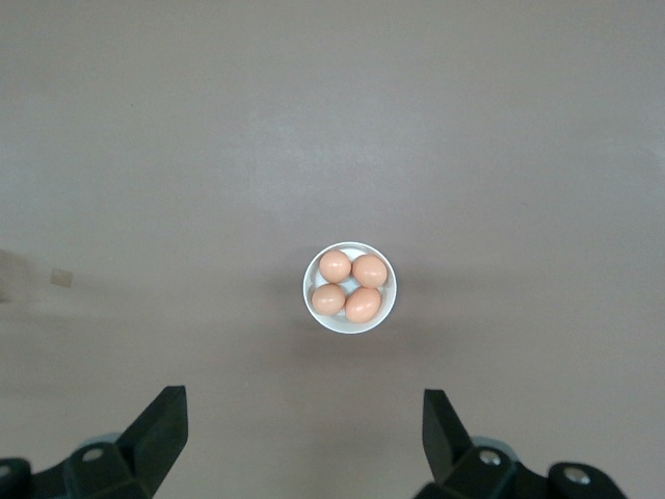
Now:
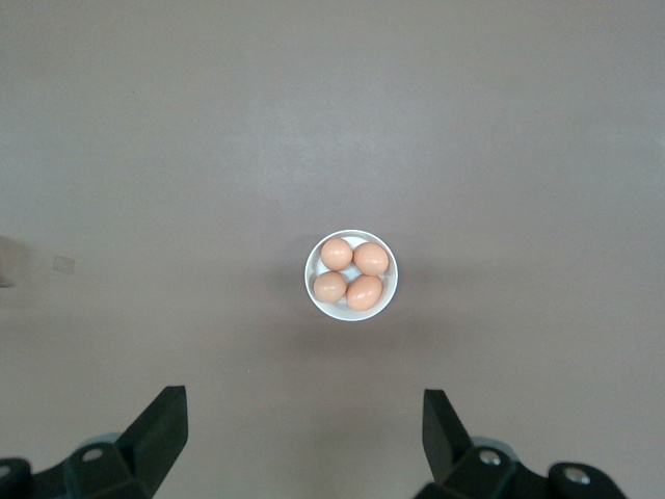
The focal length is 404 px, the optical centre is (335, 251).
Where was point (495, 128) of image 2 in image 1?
[492, 140]
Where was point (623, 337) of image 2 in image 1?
[625, 348]
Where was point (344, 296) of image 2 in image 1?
[343, 309]
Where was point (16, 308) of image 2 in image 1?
[12, 321]
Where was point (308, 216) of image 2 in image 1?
[306, 228]
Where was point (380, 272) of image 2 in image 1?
[379, 285]
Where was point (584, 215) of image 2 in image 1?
[583, 226]
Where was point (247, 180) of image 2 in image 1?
[246, 192]
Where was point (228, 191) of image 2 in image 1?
[226, 204]
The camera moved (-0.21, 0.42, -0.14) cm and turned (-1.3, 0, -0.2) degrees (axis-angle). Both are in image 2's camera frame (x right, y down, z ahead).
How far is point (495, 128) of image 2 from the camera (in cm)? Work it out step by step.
Match in image 1: (492, 140)
Lens distortion: small
Without the rotation = (492, 140) rotated by (1.3, 0, 0.2) degrees = (493, 131)
Disparity in y = 131 - 128 = 3 px, too small to triangulate
Depth ≈ 53.9 cm
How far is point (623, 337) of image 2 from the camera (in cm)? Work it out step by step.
Match in image 1: (625, 348)
Lens distortion: small
Without the rotation = (625, 348) rotated by (1.3, 0, 0.2) degrees = (623, 339)
Disparity in y = 339 - 337 = 2 px, too small to triangulate
Depth ≈ 57.4 cm
